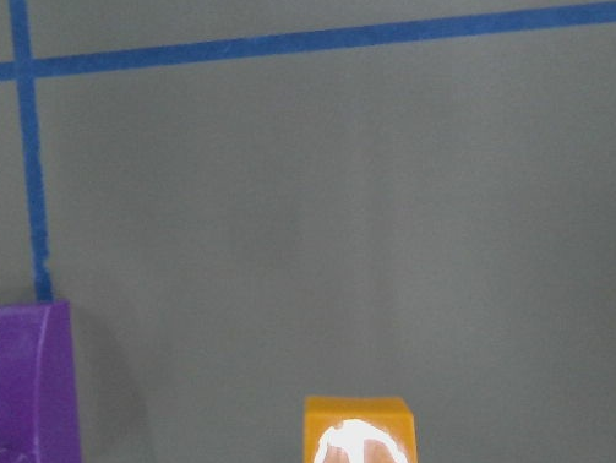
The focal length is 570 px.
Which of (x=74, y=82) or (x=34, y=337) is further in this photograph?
(x=74, y=82)

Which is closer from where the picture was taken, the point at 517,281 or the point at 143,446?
the point at 517,281

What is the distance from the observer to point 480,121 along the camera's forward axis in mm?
277

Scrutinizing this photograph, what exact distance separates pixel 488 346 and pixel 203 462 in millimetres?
159

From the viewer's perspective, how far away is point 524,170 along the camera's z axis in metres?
0.28

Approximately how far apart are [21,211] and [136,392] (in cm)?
11.4

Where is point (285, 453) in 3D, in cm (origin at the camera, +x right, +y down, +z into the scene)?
(-1.1, 11.5, 29.4)

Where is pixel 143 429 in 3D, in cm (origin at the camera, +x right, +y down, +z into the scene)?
(-8.7, 10.5, 30.1)

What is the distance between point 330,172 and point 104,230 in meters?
0.12

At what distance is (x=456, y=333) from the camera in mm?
283

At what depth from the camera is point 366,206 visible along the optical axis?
0.28 m

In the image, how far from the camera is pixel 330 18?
283mm

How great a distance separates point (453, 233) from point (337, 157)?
0.07m

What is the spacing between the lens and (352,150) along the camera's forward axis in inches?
11.20

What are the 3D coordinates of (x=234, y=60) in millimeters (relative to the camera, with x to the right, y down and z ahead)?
(-37, -87, 289)

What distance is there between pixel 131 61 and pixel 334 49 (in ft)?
0.35

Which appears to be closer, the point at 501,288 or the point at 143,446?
the point at 501,288

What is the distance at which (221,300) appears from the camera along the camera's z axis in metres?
0.29

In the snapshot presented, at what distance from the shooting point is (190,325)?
0.30 m

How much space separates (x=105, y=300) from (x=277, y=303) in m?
0.09

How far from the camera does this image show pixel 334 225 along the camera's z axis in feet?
0.94
